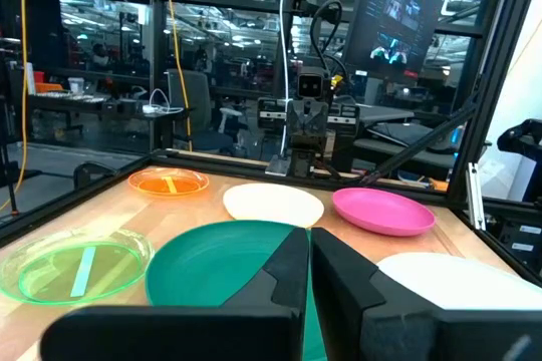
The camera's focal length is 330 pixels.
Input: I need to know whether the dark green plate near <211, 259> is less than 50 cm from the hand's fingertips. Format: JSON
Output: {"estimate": true}
